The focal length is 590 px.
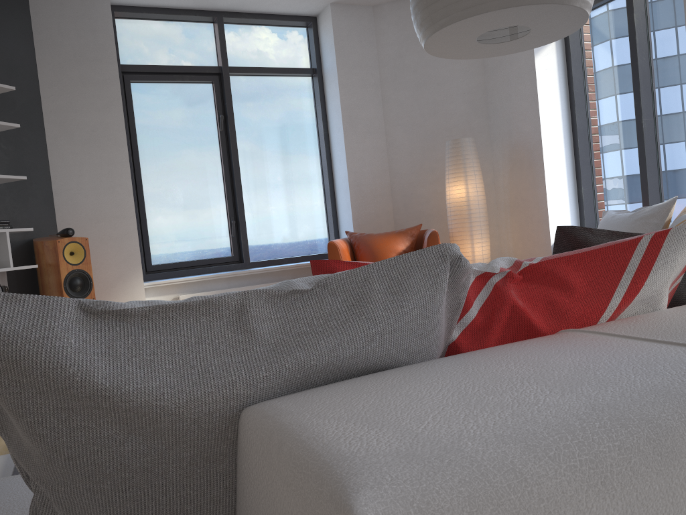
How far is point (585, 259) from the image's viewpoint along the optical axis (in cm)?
79

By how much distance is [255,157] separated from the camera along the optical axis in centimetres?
576

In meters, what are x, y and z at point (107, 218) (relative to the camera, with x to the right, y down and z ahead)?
(-1.89, -0.31, 4.78)

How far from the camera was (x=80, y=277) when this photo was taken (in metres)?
4.24

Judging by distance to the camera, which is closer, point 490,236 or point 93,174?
point 93,174

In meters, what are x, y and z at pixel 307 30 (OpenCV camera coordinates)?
(-0.35, -2.28, 5.98)

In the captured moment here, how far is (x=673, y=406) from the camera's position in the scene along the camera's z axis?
1.40 ft

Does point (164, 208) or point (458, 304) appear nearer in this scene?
point (458, 304)

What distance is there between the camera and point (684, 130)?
426cm

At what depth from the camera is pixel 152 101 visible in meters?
5.37

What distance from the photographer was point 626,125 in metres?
4.68

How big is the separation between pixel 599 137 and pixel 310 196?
8.87 feet

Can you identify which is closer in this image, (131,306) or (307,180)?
(131,306)

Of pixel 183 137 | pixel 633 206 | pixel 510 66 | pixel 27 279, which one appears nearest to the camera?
pixel 27 279

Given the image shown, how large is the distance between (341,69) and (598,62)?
2245 mm

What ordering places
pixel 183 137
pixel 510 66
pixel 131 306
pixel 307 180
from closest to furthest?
pixel 131 306 < pixel 510 66 < pixel 183 137 < pixel 307 180

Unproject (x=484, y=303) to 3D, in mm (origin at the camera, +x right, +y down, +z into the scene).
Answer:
(183, 59, 768)

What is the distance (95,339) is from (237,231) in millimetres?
5204

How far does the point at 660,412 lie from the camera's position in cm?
42

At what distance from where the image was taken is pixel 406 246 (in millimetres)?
4966

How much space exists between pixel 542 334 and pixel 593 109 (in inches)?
188

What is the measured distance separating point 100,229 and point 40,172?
0.60 meters

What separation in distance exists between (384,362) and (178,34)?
5.53 metres
